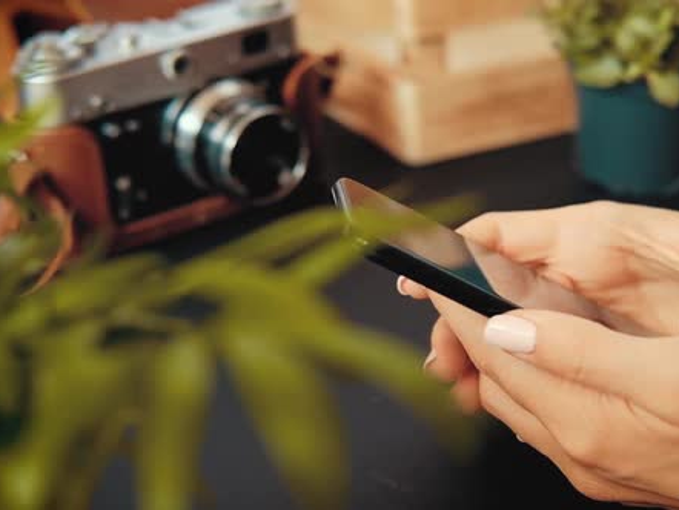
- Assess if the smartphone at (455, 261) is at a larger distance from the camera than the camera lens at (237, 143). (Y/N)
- N
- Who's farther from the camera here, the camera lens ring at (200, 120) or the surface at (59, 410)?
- the camera lens ring at (200, 120)
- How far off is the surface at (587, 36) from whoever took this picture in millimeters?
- 695 mm
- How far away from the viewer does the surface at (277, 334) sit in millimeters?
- 362 mm
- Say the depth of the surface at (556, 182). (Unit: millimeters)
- 752 mm
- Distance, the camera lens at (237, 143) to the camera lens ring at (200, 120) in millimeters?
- 22 mm
